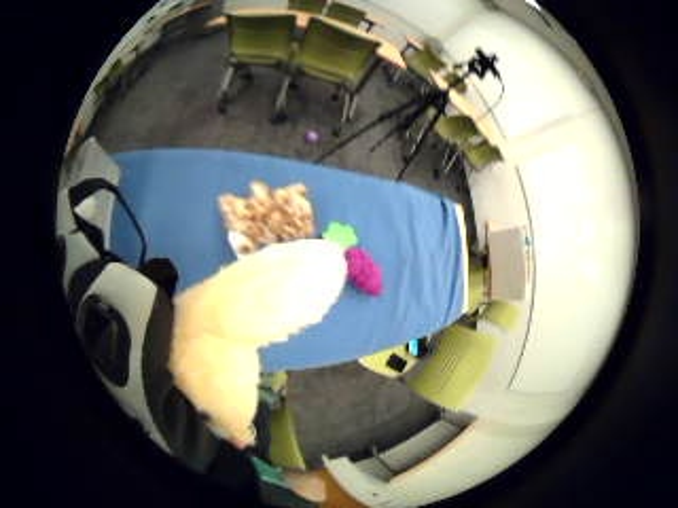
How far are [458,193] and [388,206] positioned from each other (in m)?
2.364

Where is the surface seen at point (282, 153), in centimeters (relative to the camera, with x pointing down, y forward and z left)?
(-68.2, 104.5, 45.7)

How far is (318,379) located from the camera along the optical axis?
40.07 inches

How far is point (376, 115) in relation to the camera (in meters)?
1.540

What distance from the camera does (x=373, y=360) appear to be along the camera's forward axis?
677 mm

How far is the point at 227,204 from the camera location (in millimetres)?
203

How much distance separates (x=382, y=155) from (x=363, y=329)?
160.3 centimetres

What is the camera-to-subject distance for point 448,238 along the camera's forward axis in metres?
0.529

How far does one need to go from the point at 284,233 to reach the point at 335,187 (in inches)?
6.83

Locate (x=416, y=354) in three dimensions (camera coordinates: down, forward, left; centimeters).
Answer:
(61.7, 73.0, -40.3)

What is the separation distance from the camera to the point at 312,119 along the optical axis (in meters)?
1.182

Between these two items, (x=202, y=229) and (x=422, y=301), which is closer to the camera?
(x=202, y=229)

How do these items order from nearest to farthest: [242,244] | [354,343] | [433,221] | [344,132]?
[242,244] < [354,343] < [433,221] < [344,132]

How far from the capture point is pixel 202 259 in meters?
0.219

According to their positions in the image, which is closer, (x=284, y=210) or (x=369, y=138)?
(x=284, y=210)

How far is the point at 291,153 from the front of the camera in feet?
3.520

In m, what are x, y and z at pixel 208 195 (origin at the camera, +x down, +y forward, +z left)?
(-0.092, 0.235, 0.256)

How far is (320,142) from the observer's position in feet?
3.899

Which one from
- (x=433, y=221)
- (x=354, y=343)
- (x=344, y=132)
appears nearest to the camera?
(x=354, y=343)

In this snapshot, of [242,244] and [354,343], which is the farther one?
[354,343]

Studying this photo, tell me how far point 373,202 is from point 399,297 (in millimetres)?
263

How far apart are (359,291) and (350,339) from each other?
0.115 m

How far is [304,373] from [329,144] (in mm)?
1865
